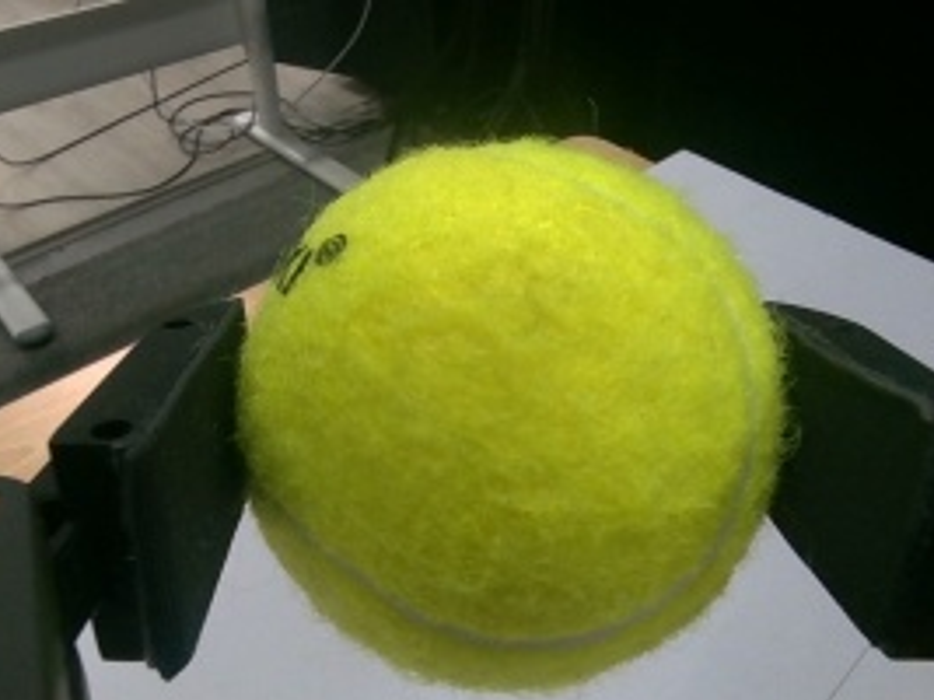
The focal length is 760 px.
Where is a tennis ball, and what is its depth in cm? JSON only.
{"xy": [512, 411], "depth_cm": 8.3}
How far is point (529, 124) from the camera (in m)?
1.575
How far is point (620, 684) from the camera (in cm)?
29.7
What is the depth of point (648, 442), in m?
0.084
